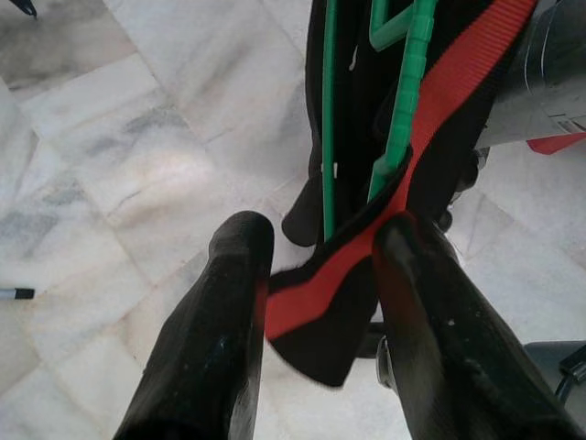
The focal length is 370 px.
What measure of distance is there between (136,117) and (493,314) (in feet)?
3.026

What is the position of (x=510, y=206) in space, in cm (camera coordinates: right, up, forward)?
(47.0, 3.3, 81.2)

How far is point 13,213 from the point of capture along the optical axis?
81.9cm

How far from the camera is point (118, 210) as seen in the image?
0.817 meters

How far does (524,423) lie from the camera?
0.074 metres

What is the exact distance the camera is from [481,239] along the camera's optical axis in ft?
2.607

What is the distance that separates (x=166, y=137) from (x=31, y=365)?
1.857 ft

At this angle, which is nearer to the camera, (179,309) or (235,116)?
(179,309)

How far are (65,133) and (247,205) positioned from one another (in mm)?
476

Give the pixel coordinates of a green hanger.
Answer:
(404, 101)

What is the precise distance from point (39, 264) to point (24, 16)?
2.092 ft

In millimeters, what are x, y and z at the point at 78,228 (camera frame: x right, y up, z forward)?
(-495, -16, 811)

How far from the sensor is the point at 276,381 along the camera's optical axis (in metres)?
0.739

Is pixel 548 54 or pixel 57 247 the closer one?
pixel 548 54

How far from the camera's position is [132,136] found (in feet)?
2.779

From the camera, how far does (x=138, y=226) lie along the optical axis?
0.810 m

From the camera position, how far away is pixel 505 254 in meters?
0.790

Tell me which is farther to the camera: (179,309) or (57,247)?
(57,247)
